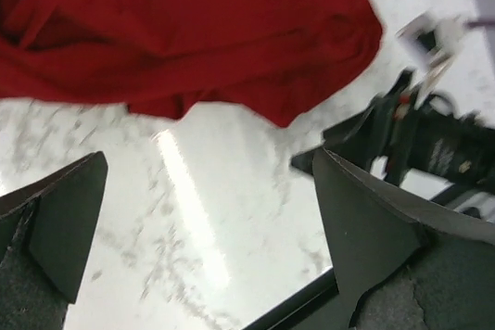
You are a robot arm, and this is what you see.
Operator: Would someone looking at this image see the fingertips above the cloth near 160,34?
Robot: No.
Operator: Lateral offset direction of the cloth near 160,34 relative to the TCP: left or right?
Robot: Left, that's it.
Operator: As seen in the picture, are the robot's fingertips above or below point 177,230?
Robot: In the picture, the robot's fingertips are above point 177,230.
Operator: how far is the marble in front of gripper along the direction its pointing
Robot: Estimated 0.074 m.
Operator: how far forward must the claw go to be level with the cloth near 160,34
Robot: 0.210 m.
